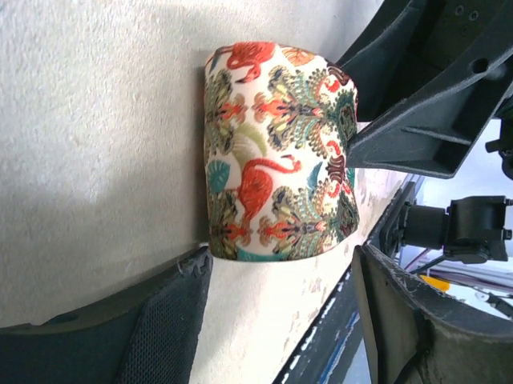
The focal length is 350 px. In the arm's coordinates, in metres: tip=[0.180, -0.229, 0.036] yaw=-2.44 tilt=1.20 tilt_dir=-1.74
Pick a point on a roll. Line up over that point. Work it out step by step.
Roll: pixel (280, 96)
Where the gripper would land: (226, 241)
Error right in the picture: about -0.012 m, ignoring height (the point only appears right of the landing spot because of the viewpoint)
Error up in the picture: about 0.064 m
Picture right, in the arm's axes = (cos(yaw), sin(yaw)) = (cos(-2.44), sin(-2.44)) = (-0.764, -0.645)
Picture up, in the arm's axes = (-sin(yaw), cos(yaw)) = (0.645, -0.764)
Move = error right * picture right + error up * picture up = -0.012 * (-0.764, -0.645) + 0.064 * (0.645, -0.764) = (0.050, -0.041) m
New position = tip + move = (0.180, -0.229) + (0.050, -0.041) = (0.230, -0.270) m
Length of the move = sqrt(0.050^2 + (-0.041)^2) = 0.065 m
Lined up already (within 0.02 m)? 0.065 >= 0.02, so no
